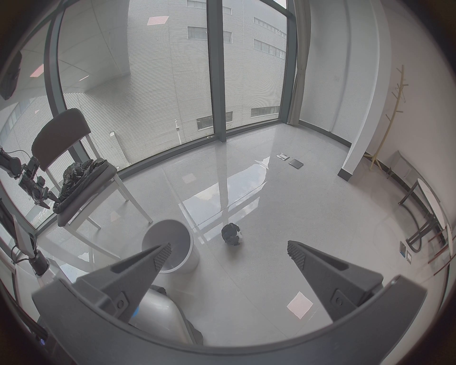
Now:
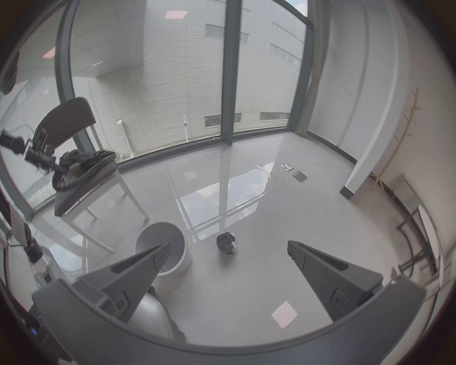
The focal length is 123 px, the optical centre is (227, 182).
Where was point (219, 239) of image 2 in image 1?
[224, 231]
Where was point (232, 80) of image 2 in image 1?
[218, 80]
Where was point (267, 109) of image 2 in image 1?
[257, 105]
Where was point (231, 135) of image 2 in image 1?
[224, 132]
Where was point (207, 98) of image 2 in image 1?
[197, 100]
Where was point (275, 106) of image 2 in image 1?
[265, 101]
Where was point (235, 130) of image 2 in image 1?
[228, 127]
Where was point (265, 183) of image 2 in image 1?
[263, 175]
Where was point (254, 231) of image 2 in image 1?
[257, 221]
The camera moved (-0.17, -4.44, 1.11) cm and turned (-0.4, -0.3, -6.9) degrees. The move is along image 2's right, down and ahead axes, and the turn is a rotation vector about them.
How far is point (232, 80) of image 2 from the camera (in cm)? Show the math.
Same point in image 1: (218, 80)
Lens distortion: too large to triangulate
Depth ≈ 100.6 cm
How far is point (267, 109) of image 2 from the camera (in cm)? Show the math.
Same point in image 1: (257, 105)
Lens distortion: too large to triangulate
Depth ≈ 164.5 cm
